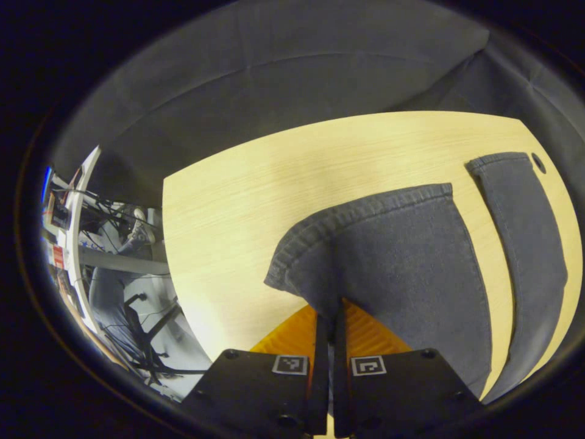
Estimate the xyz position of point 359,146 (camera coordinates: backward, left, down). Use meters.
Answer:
(-0.188, -0.069, -0.090)

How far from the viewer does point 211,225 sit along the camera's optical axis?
0.199m

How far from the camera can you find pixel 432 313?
0.135 meters

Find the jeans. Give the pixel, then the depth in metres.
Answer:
[401,255], 0.159 metres

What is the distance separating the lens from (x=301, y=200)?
0.619 ft

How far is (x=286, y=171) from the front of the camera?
195 millimetres

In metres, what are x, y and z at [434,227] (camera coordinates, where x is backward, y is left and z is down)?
(-0.161, -0.144, 0.009)

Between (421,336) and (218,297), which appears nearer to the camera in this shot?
(421,336)

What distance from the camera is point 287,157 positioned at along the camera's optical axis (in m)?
0.197

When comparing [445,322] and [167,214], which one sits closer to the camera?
[445,322]

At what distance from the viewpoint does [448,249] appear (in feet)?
0.500

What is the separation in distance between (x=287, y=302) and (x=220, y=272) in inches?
3.07

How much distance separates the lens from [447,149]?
0.172m

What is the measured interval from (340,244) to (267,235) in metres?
0.070

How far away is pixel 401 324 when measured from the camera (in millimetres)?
139

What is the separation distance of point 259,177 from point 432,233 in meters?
0.192

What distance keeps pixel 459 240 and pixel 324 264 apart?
15.4 centimetres

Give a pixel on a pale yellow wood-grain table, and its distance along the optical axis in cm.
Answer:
(255,182), 19.8 cm
